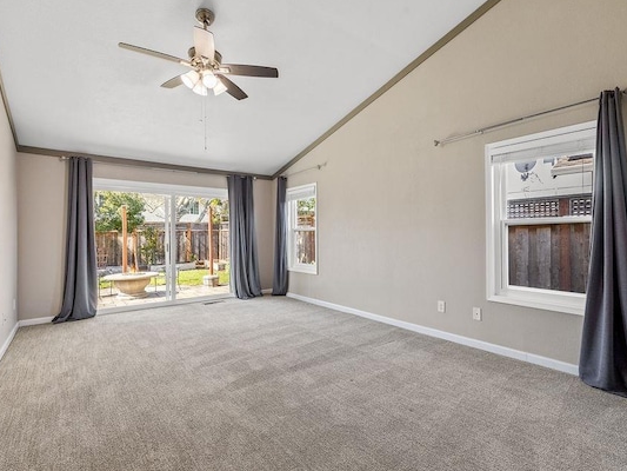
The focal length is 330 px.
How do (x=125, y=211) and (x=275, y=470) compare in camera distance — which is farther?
(x=125, y=211)

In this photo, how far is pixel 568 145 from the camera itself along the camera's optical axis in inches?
106

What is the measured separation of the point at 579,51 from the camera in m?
2.59

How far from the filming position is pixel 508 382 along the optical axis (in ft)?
8.39

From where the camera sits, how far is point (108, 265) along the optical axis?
545 cm

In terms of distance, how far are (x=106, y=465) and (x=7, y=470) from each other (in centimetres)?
48

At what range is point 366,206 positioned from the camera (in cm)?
464

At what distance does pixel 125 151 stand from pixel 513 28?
518 centimetres

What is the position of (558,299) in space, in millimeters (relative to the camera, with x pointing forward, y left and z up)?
(2838, -2171, -568)

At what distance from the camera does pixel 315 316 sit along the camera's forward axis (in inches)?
190

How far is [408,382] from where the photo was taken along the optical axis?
262 cm

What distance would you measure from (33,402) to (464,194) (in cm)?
402

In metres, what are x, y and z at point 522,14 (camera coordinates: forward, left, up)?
(2.93, -1.91, 2.00)

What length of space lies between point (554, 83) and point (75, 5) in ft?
13.0

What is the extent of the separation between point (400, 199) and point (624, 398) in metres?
2.69

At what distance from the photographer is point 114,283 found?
221 inches

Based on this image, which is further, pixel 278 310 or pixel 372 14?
pixel 278 310

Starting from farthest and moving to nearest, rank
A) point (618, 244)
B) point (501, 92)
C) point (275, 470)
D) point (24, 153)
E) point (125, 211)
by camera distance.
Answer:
point (125, 211) > point (24, 153) > point (501, 92) > point (618, 244) > point (275, 470)

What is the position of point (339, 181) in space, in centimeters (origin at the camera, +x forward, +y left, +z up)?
(514, -41, 82)

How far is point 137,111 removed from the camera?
4.22 m

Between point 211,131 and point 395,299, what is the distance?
3.47 m

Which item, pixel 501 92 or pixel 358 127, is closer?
pixel 501 92

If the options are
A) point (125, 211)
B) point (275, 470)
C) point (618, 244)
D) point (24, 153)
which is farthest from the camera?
point (125, 211)
